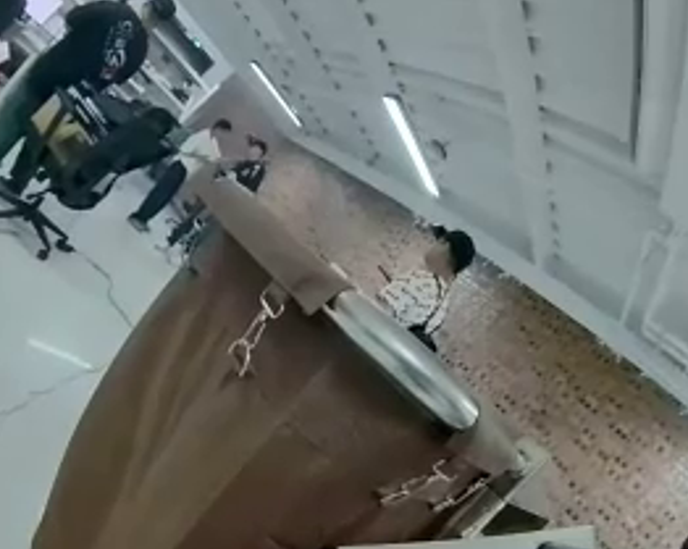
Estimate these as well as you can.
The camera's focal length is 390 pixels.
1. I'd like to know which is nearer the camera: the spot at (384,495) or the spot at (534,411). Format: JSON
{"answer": "spot at (384,495)"}
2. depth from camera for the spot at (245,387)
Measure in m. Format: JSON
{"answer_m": 0.26}
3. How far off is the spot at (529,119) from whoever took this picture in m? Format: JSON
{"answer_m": 2.55}
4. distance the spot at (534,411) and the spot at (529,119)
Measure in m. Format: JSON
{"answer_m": 2.24}
